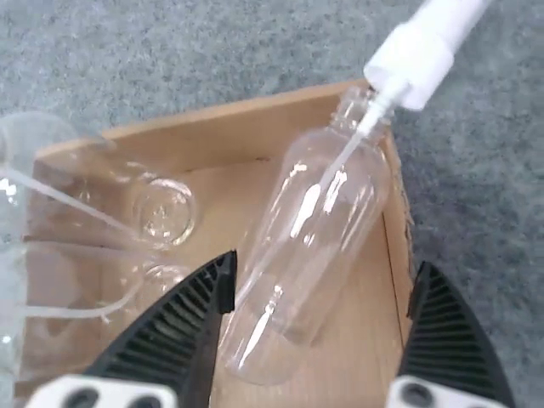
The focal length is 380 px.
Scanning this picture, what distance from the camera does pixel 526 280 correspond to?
162 mm

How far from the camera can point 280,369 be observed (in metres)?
0.185

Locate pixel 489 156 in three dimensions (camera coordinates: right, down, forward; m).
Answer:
(0.101, -0.021, 0.177)

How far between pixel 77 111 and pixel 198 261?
5.72 inches

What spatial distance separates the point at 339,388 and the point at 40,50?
0.306 metres

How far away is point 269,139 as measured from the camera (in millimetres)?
188

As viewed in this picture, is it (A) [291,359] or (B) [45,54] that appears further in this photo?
(B) [45,54]

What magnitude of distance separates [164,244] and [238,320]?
0.062 meters

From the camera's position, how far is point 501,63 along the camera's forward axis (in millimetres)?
185

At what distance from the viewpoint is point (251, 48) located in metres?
0.230

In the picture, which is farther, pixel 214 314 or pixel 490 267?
pixel 490 267

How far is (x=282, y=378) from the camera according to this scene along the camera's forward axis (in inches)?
7.26

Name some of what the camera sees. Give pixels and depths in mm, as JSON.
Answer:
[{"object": "brown cardboard box", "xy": [213, 119], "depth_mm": 169}]

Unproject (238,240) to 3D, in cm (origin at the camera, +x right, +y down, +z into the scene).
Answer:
(-1.6, 2.0, 20.2)

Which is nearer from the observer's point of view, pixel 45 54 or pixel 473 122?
pixel 473 122

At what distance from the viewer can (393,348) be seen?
17.2 cm

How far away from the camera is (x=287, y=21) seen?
0.741 feet

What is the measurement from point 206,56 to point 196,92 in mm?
24
